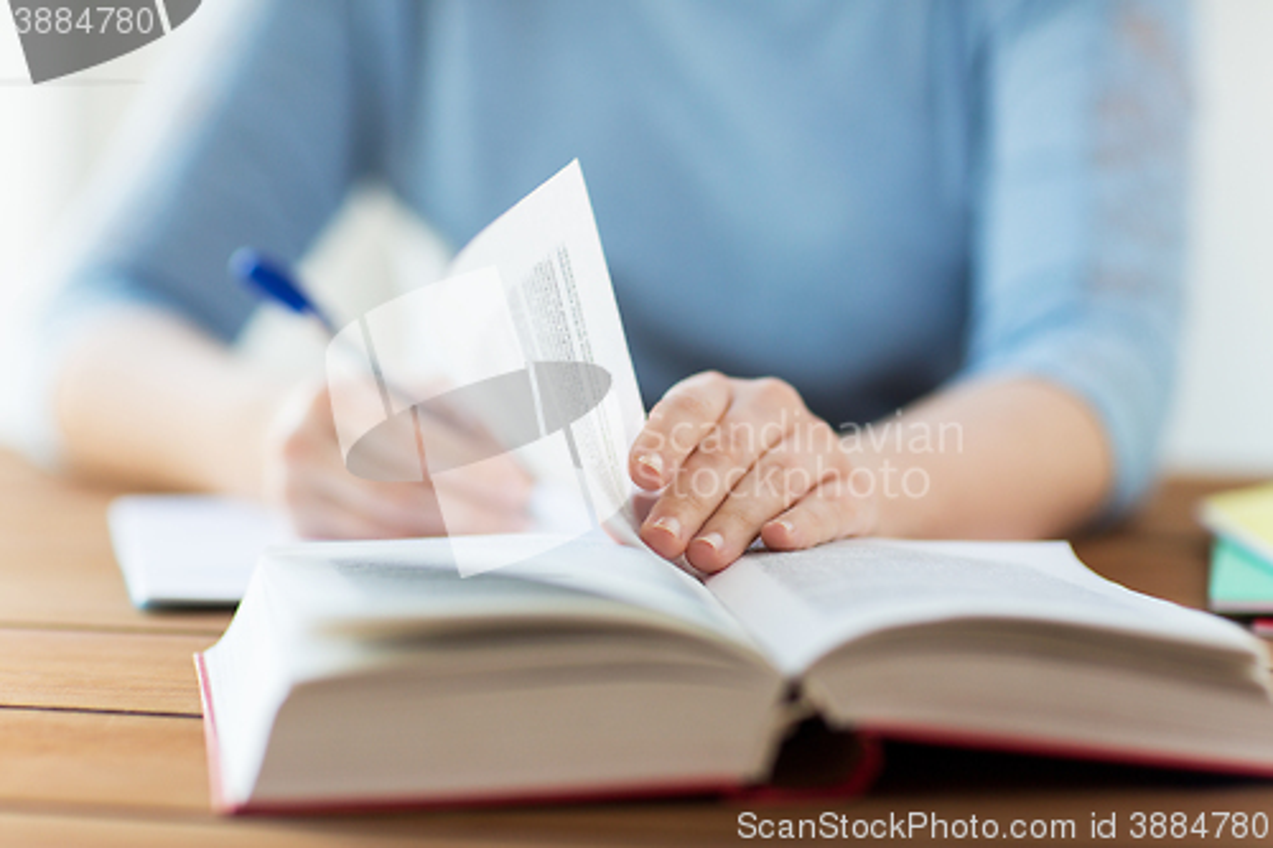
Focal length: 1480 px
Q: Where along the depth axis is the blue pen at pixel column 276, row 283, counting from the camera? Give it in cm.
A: 49.6 centimetres
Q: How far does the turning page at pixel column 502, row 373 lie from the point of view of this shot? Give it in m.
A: 0.397 metres
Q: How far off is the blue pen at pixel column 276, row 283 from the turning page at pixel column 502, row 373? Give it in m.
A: 0.135 metres
